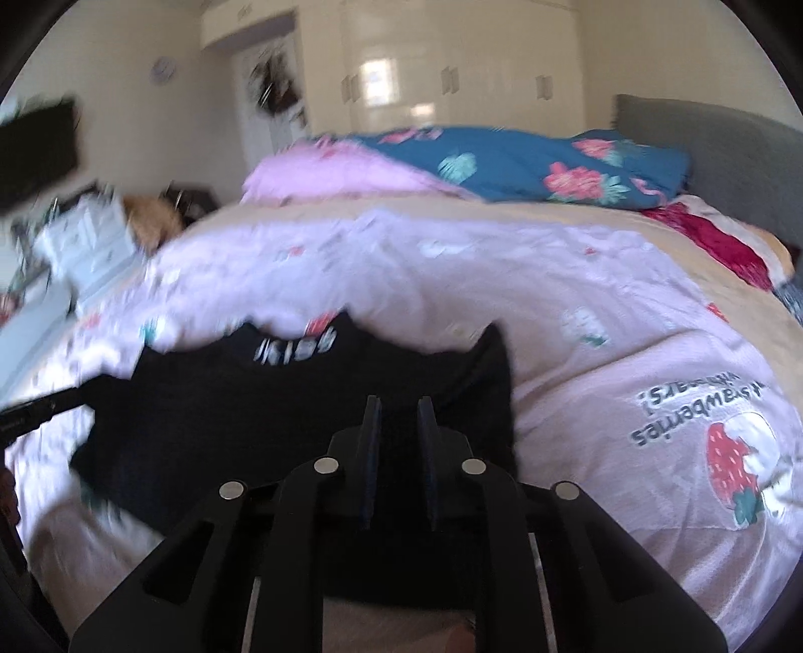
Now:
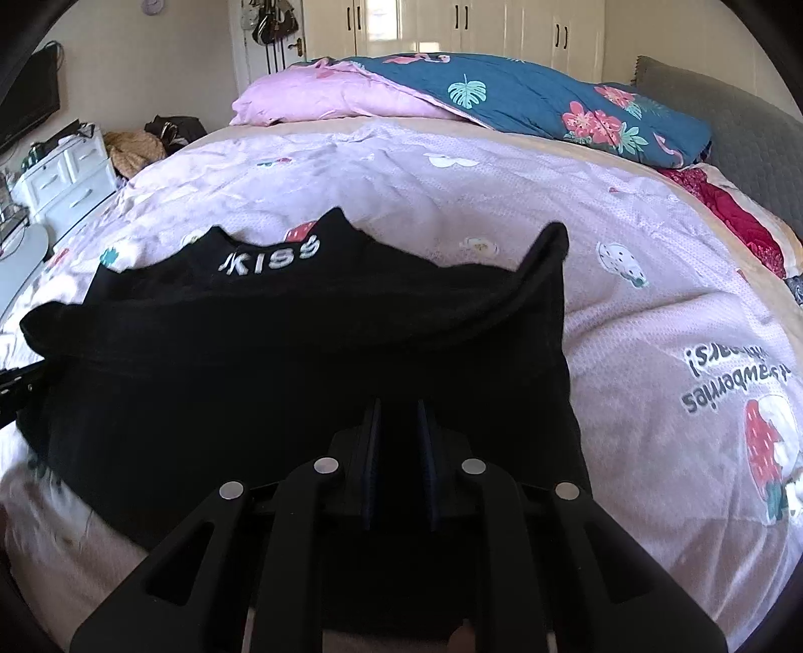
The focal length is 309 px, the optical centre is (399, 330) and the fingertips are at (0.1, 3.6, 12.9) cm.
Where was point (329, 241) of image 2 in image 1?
[341, 337]
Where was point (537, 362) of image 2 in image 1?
[487, 425]
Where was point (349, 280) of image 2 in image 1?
[356, 371]
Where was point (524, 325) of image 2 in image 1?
[483, 394]
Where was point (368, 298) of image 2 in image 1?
[369, 386]
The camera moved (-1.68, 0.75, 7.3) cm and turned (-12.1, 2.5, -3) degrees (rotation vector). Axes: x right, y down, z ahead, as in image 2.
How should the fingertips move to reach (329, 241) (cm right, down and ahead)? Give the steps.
In image 1: (341, 337)
Lens distortion: too large to triangulate
Depth by eye ≈ 22.7 cm
Right of the camera ≈ -5.3 cm
Down from the camera ≈ -6.9 cm
Offset = (right, down, depth) - fingertips = (-5.3, -6.9, 22.7) - (0.1, 3.6, 12.9) = (-5.4, -10.5, 9.8) cm
Would closing now pinch that exact spot? no
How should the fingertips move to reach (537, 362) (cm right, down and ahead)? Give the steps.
In image 1: (487, 425)
Lens distortion: small
With the camera's turn undone = (487, 425) rotated by (12.1, -2.5, 3) degrees = (466, 360)
Disparity in x = 466 - 537 = -71 px
Pixels from centre = 466 - 399 = 67 px
Depth = (focal length · move right - pixels from centre · move ahead) / disparity = (309 · (-1.68) - 67 · 7.3) / (-71) = (-519.12 - 489.1) / (-71) = -1008.22 / (-71) = 14.2 cm
Right of the camera ≈ 6.9 cm
Down from the camera ≈ 1.6 cm
Offset = (right, down, depth) - fingertips = (6.9, 1.6, 14.2) - (0.1, 3.6, 12.9) = (6.8, -2.0, 1.3) cm
Would closing now pinch that exact spot? no
